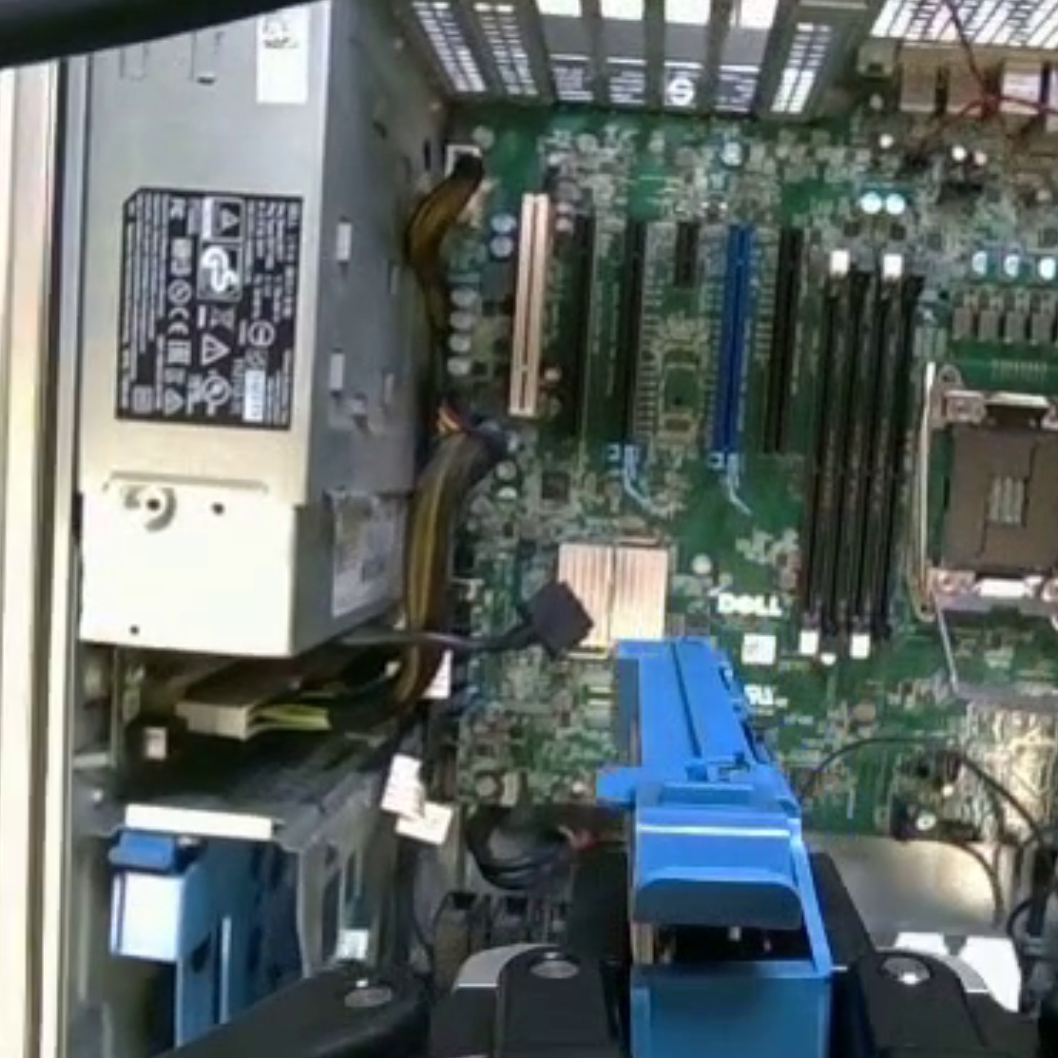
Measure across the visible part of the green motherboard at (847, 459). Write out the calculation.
Real span ≈ 29.4 cm
Opposite edges: (835, 831), (860, 113)
Apparent span = √((860 − 835)² + (831 − 113)²) = 718 px
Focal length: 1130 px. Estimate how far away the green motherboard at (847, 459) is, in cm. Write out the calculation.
Distance from the camera = focal length × real span / apparent span = 1130 × 29.4 / 718 = 46.3 cm
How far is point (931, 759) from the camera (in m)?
0.467
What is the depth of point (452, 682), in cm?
42.8
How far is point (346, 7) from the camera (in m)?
0.318
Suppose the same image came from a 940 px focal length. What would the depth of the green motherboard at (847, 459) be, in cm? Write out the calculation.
Distance from the camera = focal length × real span / apparent span = 940 × 29.4 / 718 = 38.5 cm
